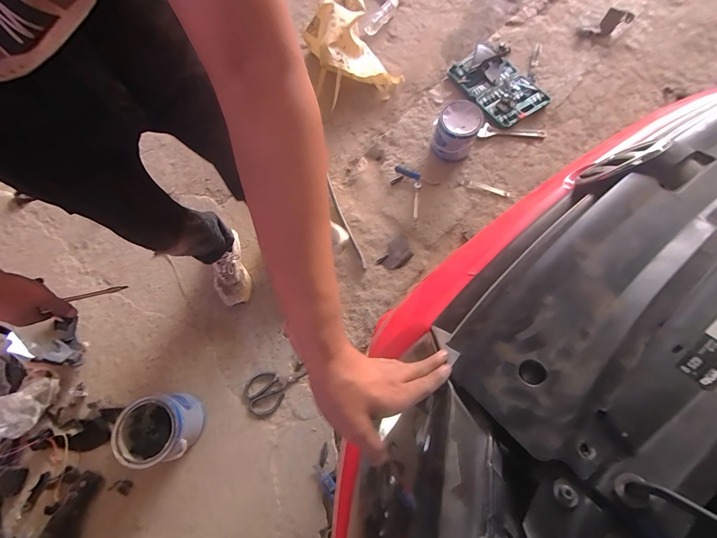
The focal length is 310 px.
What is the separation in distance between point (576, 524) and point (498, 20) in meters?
2.079

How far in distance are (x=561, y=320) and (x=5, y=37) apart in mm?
525

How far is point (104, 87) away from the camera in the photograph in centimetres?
40.5

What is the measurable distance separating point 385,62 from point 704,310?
1.517m

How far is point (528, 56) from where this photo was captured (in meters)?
1.485

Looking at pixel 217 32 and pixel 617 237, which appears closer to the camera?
pixel 217 32

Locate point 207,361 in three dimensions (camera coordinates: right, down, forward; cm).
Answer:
(-47.1, 28.6, 96.4)

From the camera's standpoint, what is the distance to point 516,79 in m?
1.367

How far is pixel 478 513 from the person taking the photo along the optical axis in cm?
27.3

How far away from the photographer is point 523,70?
55.43 inches

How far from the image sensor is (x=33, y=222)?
1090 millimetres

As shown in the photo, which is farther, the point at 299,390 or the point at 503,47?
the point at 503,47

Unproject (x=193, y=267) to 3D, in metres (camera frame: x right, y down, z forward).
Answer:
(-0.578, -0.003, 1.085)

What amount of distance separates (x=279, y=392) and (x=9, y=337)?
78.4 centimetres

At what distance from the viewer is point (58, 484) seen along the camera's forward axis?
83.2cm

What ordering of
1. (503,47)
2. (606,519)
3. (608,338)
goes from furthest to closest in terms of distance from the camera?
(503,47) → (608,338) → (606,519)

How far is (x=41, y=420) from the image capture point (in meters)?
0.873

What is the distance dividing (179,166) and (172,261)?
0.411m

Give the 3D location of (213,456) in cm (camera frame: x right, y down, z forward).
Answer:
(-41.9, 54.3, 89.6)

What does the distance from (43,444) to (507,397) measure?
1190 millimetres

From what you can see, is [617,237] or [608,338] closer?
[608,338]

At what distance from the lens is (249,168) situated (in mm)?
255

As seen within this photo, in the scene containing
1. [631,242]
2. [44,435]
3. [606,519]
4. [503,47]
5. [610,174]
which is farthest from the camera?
[503,47]
